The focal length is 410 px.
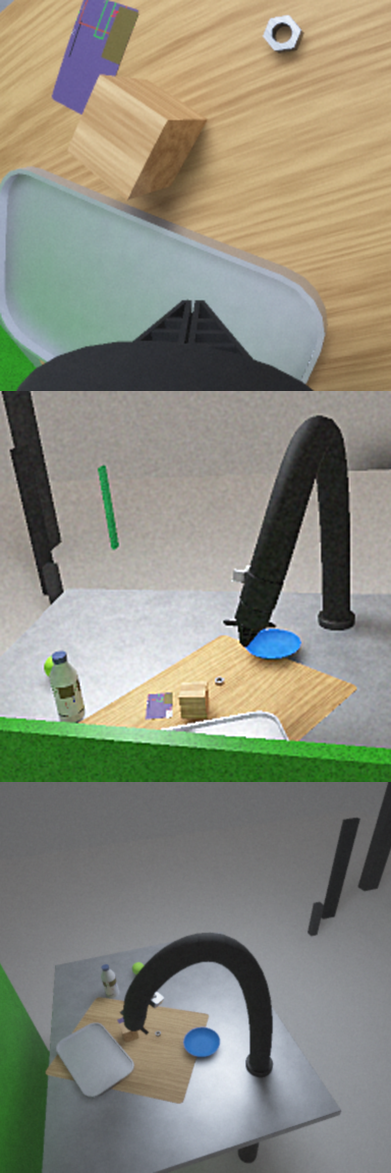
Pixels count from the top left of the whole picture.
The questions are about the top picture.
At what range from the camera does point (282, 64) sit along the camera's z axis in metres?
0.23

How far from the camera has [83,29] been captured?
28.6 centimetres

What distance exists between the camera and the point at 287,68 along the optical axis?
0.755ft

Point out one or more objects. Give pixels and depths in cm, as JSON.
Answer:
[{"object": "nut", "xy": [272, 33], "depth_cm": 22.3}, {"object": "tray", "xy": [134, 276], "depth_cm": 30.1}, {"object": "card", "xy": [92, 49], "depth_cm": 28.5}, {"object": "cube", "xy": [134, 134], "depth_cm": 22.1}]

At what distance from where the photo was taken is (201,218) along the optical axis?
0.27m

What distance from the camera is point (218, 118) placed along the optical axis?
25.4cm

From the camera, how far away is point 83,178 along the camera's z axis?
0.31 meters

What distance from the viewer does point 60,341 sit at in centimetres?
35.5

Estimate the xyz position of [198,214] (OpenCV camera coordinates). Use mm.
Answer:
(2, 12, 272)

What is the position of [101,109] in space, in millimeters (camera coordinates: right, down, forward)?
(-54, -48, 228)

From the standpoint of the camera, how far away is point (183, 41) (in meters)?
0.26
